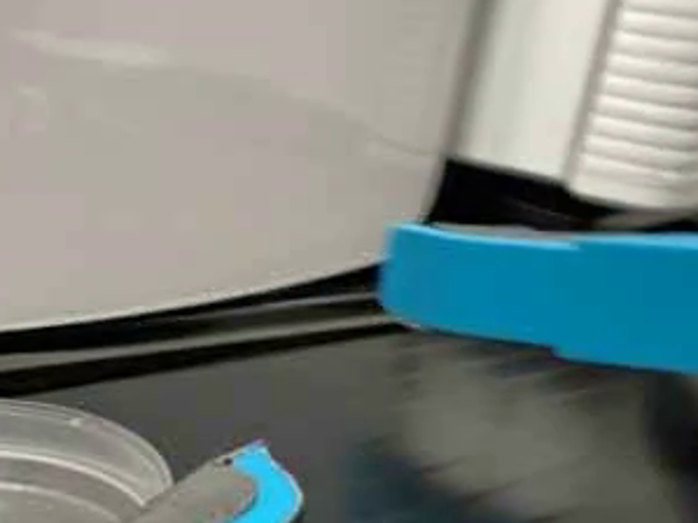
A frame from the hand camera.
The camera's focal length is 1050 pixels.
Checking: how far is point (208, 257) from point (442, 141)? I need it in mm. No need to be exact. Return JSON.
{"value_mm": 124}
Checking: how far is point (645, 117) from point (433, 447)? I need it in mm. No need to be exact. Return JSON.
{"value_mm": 197}
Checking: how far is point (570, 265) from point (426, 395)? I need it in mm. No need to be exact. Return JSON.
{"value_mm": 69}
